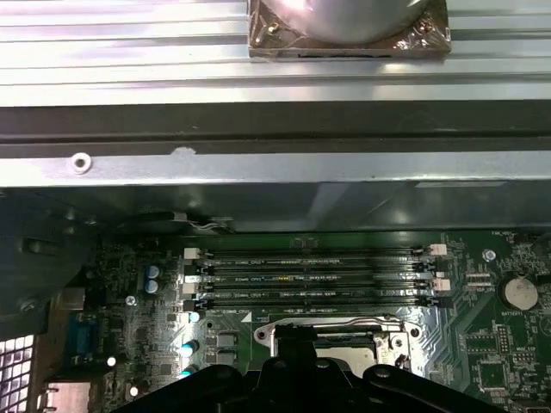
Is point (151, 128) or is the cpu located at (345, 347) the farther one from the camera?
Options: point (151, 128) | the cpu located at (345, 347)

the cpu located at (345, 347)

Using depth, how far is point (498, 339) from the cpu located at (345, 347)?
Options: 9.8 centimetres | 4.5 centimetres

9.8 centimetres

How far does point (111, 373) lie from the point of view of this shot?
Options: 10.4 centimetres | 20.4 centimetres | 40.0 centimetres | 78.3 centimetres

20.4 centimetres

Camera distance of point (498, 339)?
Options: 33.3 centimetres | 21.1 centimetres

21.1 centimetres

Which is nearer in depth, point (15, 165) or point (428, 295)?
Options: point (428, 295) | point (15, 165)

point (15, 165)

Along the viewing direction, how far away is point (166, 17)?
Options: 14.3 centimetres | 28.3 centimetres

28.3 centimetres

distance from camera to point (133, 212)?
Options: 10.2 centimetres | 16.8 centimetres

16.8 centimetres

